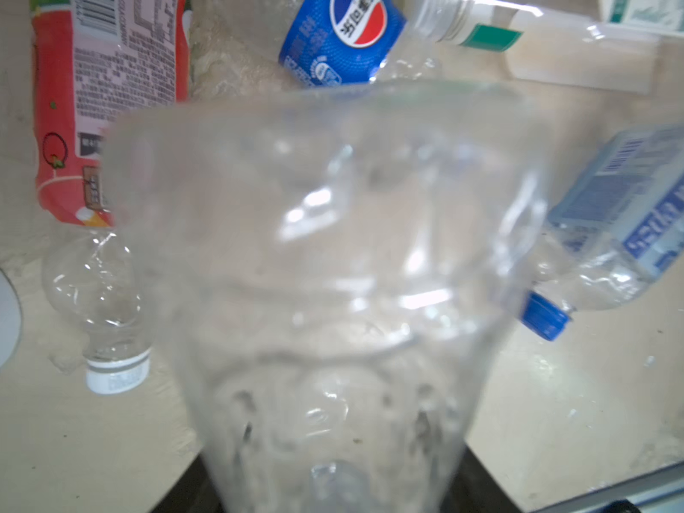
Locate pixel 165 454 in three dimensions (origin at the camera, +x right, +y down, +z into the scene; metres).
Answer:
(-0.128, 0.134, 0.208)

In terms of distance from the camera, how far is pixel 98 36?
0.109m

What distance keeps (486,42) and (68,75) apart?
202mm

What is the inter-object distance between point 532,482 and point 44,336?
39.4 centimetres

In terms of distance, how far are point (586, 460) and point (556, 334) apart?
160 mm

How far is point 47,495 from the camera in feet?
0.657

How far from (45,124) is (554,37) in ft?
0.973

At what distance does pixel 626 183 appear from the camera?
0.586ft

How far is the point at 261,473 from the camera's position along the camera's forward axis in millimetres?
76

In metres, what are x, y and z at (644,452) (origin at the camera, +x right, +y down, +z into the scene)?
(0.275, 0.166, 0.276)

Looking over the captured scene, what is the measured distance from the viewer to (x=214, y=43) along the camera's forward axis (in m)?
0.168

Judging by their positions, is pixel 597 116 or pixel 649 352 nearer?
pixel 597 116

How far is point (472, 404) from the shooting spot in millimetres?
239

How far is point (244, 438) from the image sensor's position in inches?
3.23

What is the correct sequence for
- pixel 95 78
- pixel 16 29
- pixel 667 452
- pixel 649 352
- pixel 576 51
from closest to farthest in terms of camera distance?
1. pixel 95 78
2. pixel 16 29
3. pixel 576 51
4. pixel 649 352
5. pixel 667 452

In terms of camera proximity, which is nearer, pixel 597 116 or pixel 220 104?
pixel 220 104

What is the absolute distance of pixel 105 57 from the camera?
11.2 centimetres

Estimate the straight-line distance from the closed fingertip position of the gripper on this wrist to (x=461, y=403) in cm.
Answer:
18.5

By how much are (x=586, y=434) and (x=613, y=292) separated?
15.6 centimetres

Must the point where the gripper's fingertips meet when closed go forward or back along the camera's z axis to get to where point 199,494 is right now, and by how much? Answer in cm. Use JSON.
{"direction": "back", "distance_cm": 3.5}

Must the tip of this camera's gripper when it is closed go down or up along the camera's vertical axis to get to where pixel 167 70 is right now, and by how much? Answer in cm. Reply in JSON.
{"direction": "up", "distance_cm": 13.0}

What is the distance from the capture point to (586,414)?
0.259 meters

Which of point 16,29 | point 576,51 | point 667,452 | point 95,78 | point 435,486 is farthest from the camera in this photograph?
point 667,452

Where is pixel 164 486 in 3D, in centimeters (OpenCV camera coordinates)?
(-13.1, 15.9, 21.2)

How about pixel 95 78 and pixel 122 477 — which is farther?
pixel 122 477

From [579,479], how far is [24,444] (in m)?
0.441

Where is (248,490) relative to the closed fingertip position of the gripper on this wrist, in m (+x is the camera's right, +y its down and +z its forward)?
(-0.020, 0.007, -0.022)
